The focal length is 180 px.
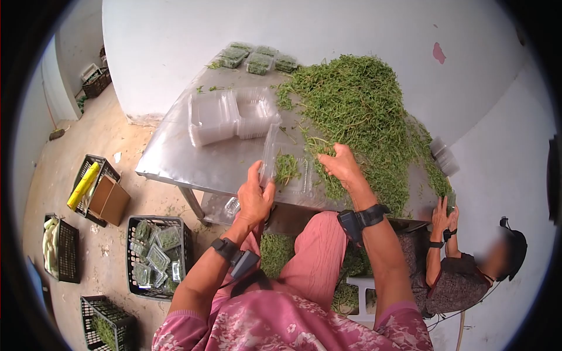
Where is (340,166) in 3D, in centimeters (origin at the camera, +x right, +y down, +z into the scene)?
(10.5, -2.9, 34.9)

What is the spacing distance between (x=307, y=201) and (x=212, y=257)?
270 millimetres

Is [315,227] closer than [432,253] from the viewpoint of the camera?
Yes

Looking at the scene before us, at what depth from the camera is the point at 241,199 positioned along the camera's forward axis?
378mm

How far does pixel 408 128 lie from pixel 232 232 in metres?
1.138

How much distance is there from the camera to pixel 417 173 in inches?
28.30

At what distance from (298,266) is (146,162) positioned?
1.651ft

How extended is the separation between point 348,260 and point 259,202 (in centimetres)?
114.4

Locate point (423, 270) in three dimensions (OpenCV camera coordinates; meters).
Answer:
(0.684, 0.455, 0.629)

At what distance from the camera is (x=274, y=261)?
3.493 feet

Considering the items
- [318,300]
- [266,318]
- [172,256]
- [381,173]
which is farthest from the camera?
[172,256]

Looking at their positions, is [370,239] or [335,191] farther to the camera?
[335,191]

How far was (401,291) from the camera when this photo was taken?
0.221 meters

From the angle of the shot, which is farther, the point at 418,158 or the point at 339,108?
the point at 418,158

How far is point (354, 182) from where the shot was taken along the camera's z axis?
335 millimetres

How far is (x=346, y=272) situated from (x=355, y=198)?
43.11 inches

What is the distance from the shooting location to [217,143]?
18.49 inches

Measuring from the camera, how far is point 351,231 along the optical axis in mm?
341

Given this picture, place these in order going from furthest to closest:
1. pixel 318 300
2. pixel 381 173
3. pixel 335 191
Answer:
pixel 381 173 → pixel 335 191 → pixel 318 300

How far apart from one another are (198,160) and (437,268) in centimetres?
95.9

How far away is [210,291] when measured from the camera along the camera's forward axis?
0.273 metres

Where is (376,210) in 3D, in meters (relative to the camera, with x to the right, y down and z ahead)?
(0.174, 0.058, 0.320)

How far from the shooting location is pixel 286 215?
104.2 cm
